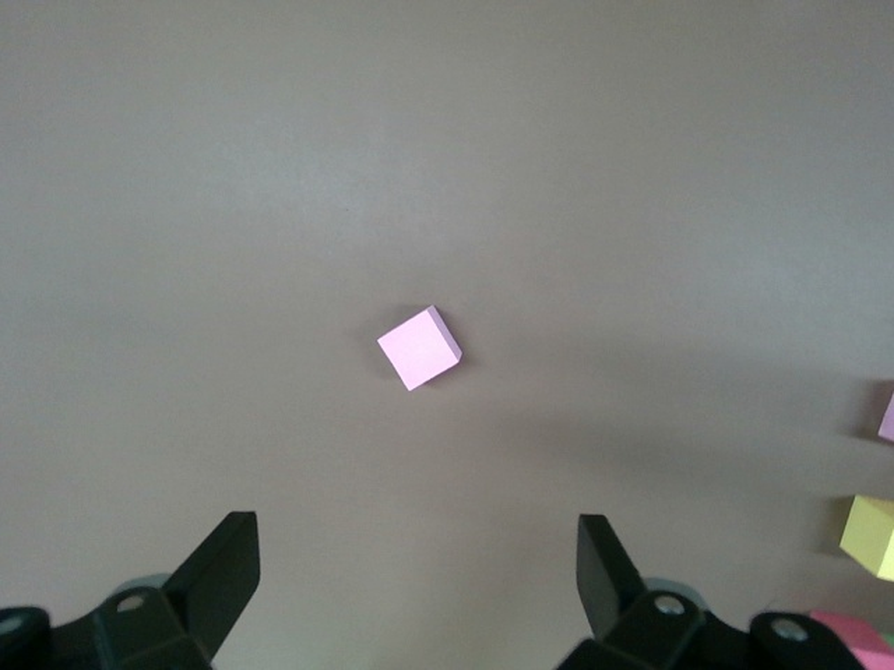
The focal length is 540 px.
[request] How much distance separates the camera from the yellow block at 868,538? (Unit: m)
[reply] Roughly 0.562 meters
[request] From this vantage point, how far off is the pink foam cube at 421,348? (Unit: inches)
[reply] Roughly 21.4 inches
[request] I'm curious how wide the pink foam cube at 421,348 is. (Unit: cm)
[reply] Roughly 6.5 centimeters
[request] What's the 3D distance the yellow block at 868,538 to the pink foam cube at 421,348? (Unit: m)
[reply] Roughly 0.507 meters
